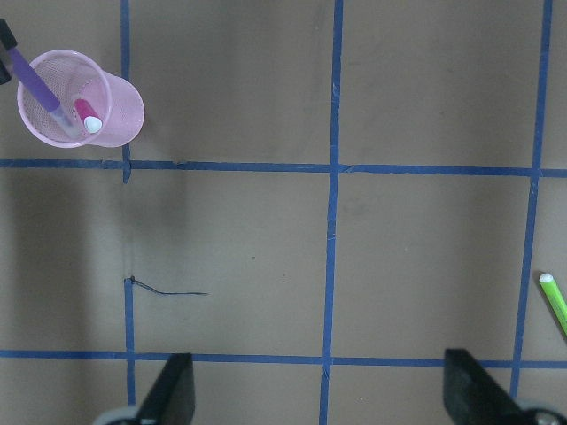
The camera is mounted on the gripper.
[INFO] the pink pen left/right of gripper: Left
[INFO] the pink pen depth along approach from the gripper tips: 22.5cm
